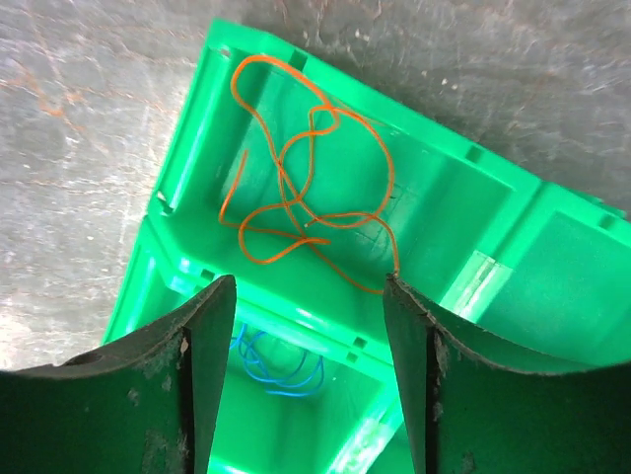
- Distance of the spot at pixel (122, 405) from the lens in mm?
- About 60 millimeters.
- What is the true 3D distance from the spot at pixel (102, 177) to the spot at pixel (109, 136) in mm?
- About 29 millimeters.
- What's the camera's distance to the spot at pixel (109, 136) in mm?
- About 255 millimeters.
- What depth does the camera see the spot at pixel (471, 222) at in mm?
- About 201 millimeters.
- how far behind the spot at pixel (272, 16), depth-wise, is the spot at pixel (102, 177) in mm?
- About 35 millimeters.
- Is the separation between the spot at pixel (131, 144) and the camera under 100 millimeters? (Y/N)
- N.
- What's the 3D distance the spot at pixel (471, 222) to the spot at pixel (122, 405) in mm?
- About 184 millimeters.
- Tell me the distance from the viewpoint to the spot at pixel (486, 138). Use mm.
- About 246 millimeters.
